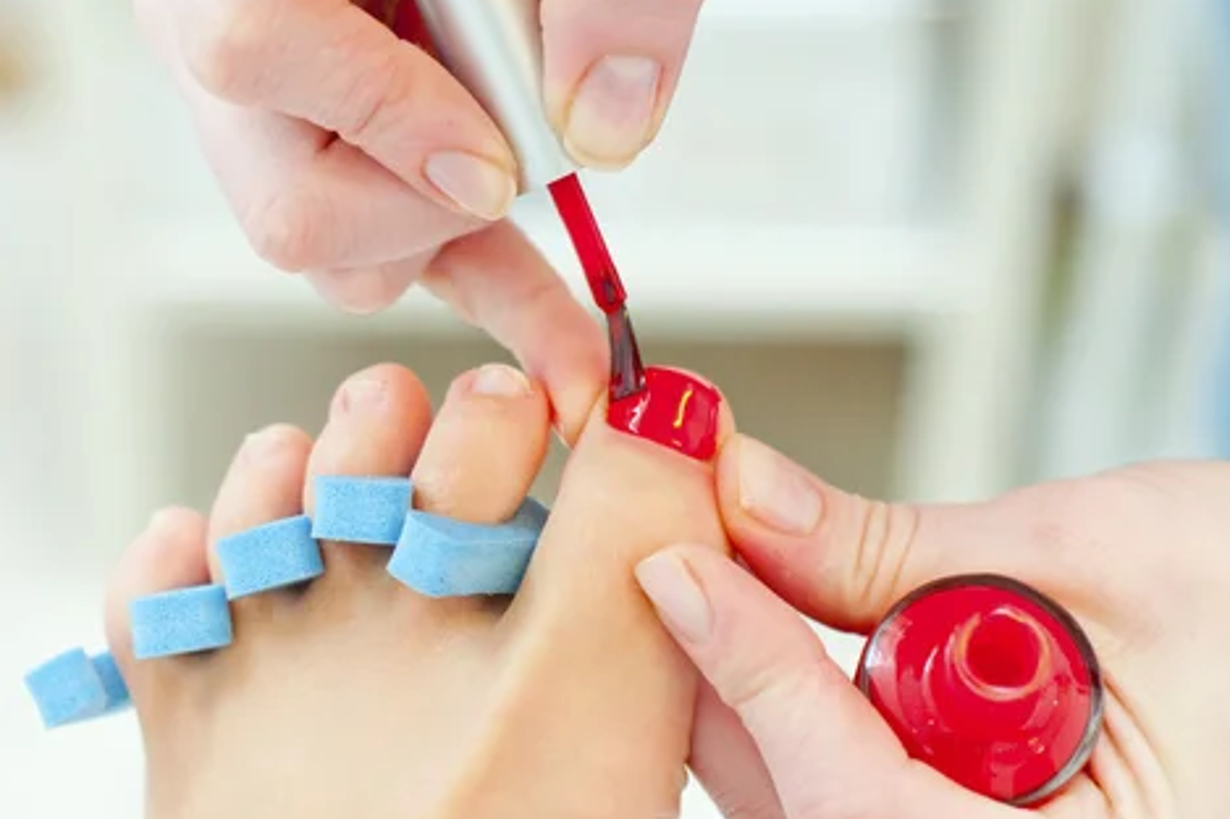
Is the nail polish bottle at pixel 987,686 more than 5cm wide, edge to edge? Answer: nope
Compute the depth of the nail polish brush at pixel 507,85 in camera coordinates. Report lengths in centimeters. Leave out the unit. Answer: 32.1
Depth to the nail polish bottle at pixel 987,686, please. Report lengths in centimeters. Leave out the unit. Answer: 32.3
